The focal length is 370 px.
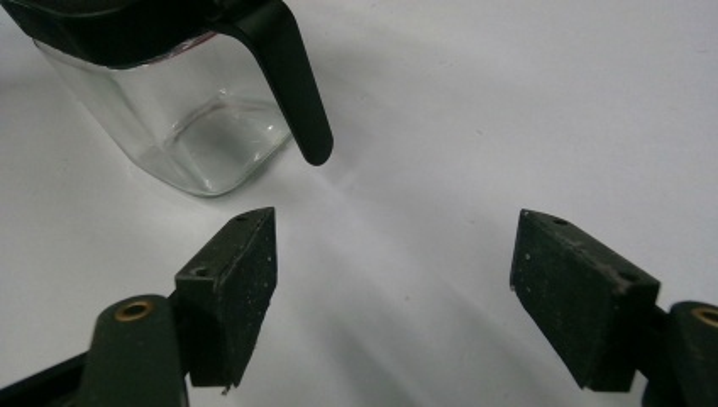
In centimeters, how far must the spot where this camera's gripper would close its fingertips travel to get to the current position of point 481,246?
4.2

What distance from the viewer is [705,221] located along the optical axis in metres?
0.128

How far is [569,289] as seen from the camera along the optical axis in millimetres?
73

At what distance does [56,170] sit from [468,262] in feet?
0.664

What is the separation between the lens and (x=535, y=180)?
5.81 inches

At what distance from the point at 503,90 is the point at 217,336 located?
174mm

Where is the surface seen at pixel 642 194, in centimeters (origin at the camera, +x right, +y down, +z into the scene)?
(10.7, -0.3, 13.8)

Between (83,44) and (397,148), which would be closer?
(83,44)

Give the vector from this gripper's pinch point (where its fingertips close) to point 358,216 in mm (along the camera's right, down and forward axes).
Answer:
(-9, -1, 35)

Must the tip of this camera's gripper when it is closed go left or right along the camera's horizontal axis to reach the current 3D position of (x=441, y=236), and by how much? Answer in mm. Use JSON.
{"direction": "right", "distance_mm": 22}

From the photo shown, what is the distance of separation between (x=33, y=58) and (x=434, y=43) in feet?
0.929

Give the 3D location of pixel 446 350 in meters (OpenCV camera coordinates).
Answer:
(0.027, 0.045, 0.112)

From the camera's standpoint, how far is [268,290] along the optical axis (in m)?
0.090

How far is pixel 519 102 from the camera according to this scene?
0.178m

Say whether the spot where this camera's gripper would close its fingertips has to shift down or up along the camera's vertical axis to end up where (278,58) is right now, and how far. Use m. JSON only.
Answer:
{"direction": "up", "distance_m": 0.050}

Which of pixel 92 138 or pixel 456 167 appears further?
pixel 92 138

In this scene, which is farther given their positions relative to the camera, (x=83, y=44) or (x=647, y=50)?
(x=647, y=50)

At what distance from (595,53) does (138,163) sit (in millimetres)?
243

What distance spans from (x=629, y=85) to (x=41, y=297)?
27.1 cm

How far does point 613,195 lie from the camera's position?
0.139m

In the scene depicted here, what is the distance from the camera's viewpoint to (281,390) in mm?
110

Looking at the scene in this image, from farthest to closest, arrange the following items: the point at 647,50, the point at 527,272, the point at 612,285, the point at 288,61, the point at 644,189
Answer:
1. the point at 647,50
2. the point at 644,189
3. the point at 288,61
4. the point at 527,272
5. the point at 612,285

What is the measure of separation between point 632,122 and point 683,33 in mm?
85

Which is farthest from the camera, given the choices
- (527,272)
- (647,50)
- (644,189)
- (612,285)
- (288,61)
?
(647,50)

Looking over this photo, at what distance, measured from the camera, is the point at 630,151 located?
151 mm

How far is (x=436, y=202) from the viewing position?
147mm

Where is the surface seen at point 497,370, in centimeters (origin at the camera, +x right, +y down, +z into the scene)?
(4.1, 4.9, 10.7)
